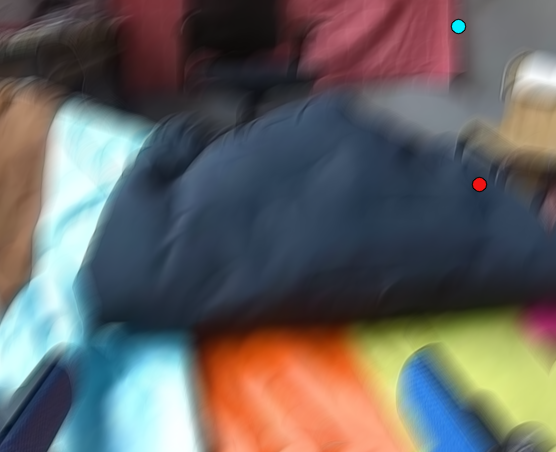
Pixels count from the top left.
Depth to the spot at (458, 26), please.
1.9 metres

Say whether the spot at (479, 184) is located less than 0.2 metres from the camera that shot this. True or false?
false

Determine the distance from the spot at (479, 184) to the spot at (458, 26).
2.1 metres

